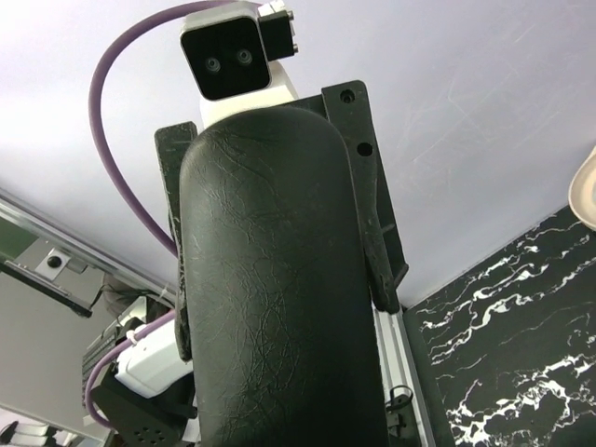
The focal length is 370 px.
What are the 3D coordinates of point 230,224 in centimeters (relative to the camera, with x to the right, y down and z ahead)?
(-1.9, -0.1, 9.5)

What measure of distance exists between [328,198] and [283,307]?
32 millimetres

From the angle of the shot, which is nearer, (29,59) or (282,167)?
(282,167)

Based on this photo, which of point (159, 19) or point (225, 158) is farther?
point (159, 19)

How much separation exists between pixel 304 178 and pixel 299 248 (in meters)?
0.02

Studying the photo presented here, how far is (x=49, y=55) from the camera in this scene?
0.35 m

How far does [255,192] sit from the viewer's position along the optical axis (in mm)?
96

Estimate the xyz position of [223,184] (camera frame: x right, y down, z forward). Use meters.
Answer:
(-0.021, -0.011, 0.096)

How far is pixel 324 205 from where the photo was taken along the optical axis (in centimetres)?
10.1

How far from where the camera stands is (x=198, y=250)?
9.5cm

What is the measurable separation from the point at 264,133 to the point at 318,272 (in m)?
0.04

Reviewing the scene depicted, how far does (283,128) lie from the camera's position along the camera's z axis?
10.0 centimetres

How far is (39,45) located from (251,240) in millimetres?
389

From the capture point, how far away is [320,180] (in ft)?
0.33

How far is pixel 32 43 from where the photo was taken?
1.132ft

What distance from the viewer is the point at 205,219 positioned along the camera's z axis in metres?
0.10

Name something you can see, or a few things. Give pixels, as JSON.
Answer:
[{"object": "case", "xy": [279, 307]}]

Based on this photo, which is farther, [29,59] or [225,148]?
[29,59]
